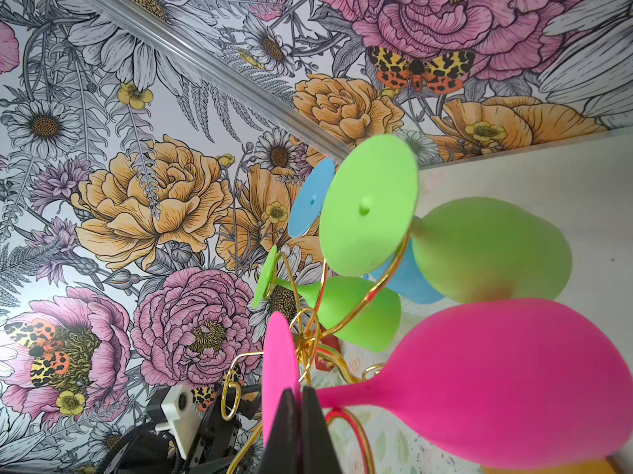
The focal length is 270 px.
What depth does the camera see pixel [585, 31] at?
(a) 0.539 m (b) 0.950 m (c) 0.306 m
(c)
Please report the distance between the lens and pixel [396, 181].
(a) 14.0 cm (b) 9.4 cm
(a)
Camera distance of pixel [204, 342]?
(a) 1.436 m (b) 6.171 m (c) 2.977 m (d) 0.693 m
(d)
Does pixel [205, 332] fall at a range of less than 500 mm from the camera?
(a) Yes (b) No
(b)
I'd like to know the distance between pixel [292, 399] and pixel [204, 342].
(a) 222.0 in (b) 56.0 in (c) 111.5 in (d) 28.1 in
(d)
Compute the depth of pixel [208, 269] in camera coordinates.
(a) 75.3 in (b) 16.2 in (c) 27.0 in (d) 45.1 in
(c)
